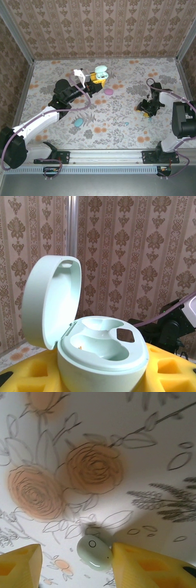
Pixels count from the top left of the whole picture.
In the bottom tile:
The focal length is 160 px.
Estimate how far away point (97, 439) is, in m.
0.066
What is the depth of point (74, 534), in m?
0.103
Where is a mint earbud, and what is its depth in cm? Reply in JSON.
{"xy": [94, 552], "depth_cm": 8.8}
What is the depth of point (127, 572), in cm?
6.8
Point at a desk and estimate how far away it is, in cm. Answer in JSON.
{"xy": [138, 441], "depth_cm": 6.1}
